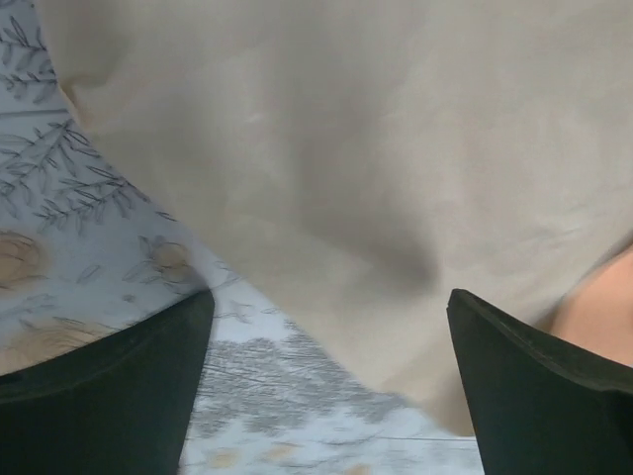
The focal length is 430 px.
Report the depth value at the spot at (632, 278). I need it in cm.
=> 23.7 centimetres
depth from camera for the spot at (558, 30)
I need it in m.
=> 0.140 metres
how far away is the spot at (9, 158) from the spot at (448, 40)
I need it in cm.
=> 12.6 centimetres
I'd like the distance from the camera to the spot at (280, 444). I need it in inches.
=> 8.2 inches
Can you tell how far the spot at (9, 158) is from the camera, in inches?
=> 4.3 inches
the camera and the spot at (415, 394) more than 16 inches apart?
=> no
